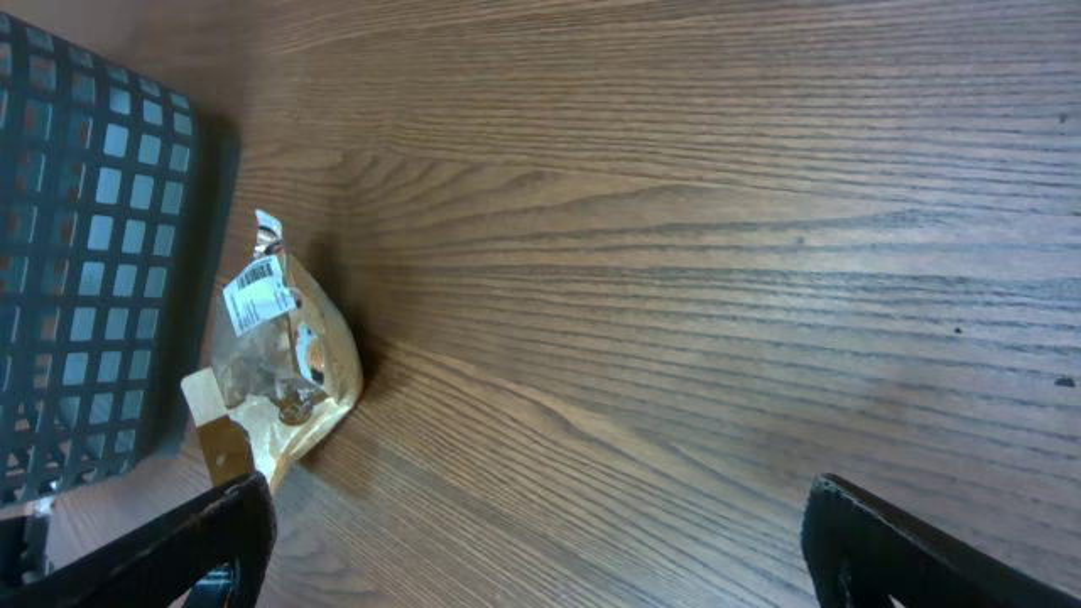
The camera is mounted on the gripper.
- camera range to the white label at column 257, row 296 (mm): 348
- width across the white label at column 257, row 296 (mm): 41
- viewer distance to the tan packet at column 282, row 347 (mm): 346
